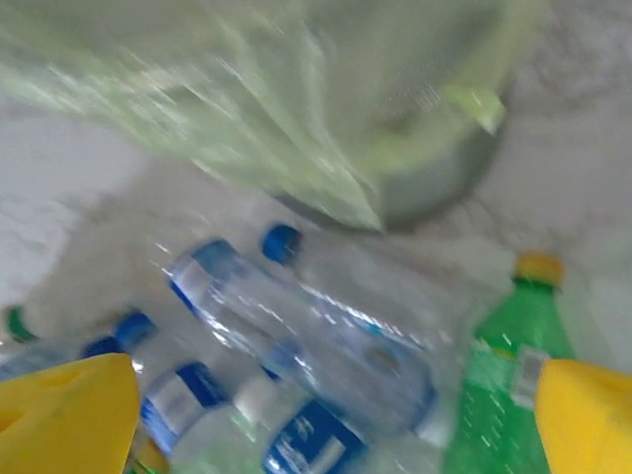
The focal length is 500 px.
Q1. wrist cam says up or down from the gripper axis for the green bottle at (494, 454)?
A1. Camera frame says down.

Q2. Should the end effector go left or right so it's aligned with the green bottle at (494, 454)?
A2. The answer is right.

Q3. How far must the jaws travel forward to reach the level of the green bottle at (494, 454)?
A3. Roughly 5.0 inches.

